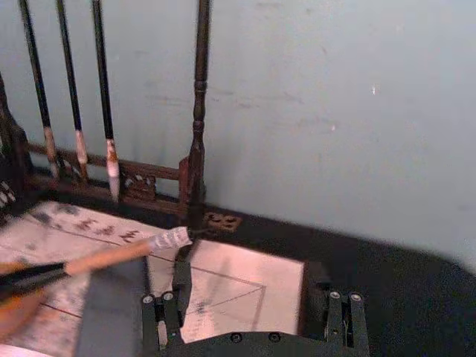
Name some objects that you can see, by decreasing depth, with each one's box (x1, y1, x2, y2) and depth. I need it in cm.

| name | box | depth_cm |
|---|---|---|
| wooden brush rack | [0, 0, 210, 228] | 35.5 |
| white paper sheet | [0, 202, 303, 357] | 32.1 |
| gray felt strip | [75, 258, 149, 357] | 20.3 |

